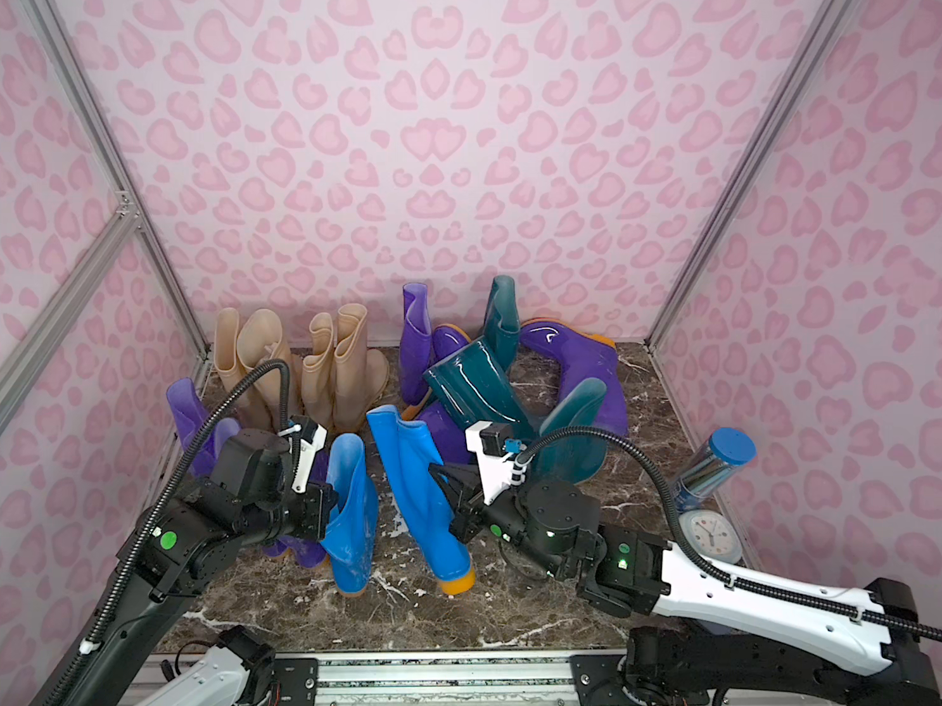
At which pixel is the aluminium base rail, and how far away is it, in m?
(503, 696), 0.738 m
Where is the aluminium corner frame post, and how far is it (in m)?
(129, 219), 0.915 m
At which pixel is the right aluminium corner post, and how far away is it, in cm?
(775, 132), 83.7 cm
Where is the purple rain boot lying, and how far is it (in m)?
(422, 347), 0.907 m
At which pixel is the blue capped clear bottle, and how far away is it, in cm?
(725, 451), 78.9 cm
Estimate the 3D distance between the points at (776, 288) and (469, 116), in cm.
65.5
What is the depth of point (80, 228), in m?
0.836
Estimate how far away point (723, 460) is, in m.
0.793
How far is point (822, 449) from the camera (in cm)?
78.8
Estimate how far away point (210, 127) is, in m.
0.870
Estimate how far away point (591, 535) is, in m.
0.457
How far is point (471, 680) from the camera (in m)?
0.765
